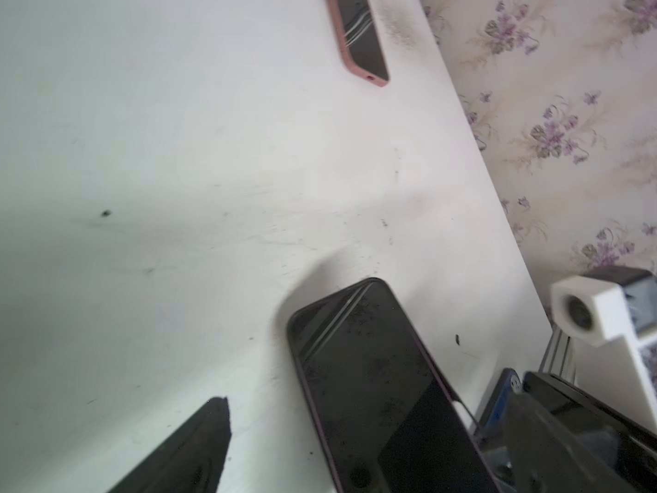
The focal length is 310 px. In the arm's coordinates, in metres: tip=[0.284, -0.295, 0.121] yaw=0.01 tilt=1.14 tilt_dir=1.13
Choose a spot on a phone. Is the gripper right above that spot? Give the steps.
Phone: at (365, 369)
Spot straight below the gripper: (229, 414)
Gap right in the picture ≈ 0.063 m
Gap up in the picture ≈ 0.022 m
Picture right, in the arm's axes = (cos(yaw), sin(yaw)) = (cos(0.01), sin(0.01)) = (1.000, 0.010)
Picture up, in the arm's axes = (-sin(yaw), cos(yaw)) = (-0.010, 1.000)
Move = gap right × picture right + gap up × picture up = 0.063 × (1.000, 0.010) + 0.022 × (-0.010, 1.000) = (0.063, 0.023) m
Goal = tip + move = (0.284, -0.295) + (0.063, 0.023) = (0.347, -0.272) m
Distance to move = √(0.063² + 0.023²) = 0.067 m
Lined up (within 0.02 m)? 0.067 ≥ 0.02, so no
